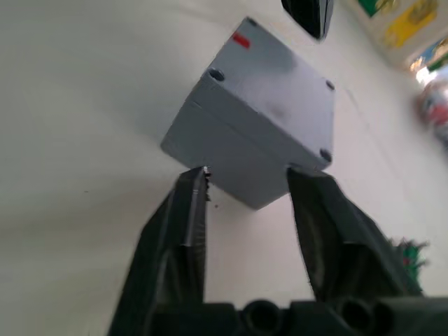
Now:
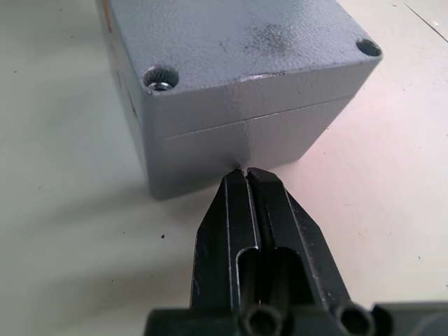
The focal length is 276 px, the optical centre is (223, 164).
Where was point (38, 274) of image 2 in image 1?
[118, 144]
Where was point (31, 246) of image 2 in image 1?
[113, 128]
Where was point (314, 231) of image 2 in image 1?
on the gripper
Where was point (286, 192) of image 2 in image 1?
on the gripper
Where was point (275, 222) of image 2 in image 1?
on the gripper
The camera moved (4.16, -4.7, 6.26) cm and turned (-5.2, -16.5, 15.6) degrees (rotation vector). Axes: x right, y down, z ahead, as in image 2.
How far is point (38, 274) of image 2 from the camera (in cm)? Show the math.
In image 1: (118, 144)
Lens distortion: small
Corrected for the turn = (118, 144) rotated by (5.2, 16.5, -15.6) degrees = (196, 138)
Disparity in x = 196 - 38 = 158 px
Pixels from centre = 196 - 223 = -27 px
Depth = (focal length * move right - pixels from centre * move ahead) / disparity = (276 * 4.16 - (-27) * 6.26) / 158 = (1148.16 - (-169.02)) / 158 = 1317.18 / 158 = 8.3 cm
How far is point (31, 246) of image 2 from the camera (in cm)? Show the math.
In image 1: (113, 128)
Lens distortion: small
Corrected for the turn = (113, 128) rotated by (5.2, 16.5, -15.6) degrees = (188, 125)
Disparity in x = 188 - 31 = 157 px
Pixels from centre = 188 - 223 = -35 px
Depth = (focal length * move right - pixels from centre * move ahead) / disparity = (276 * 4.16 - (-35) * 6.26) / 157 = (1148.16 - (-219.1)) / 157 = 1367.26 / 157 = 8.7 cm
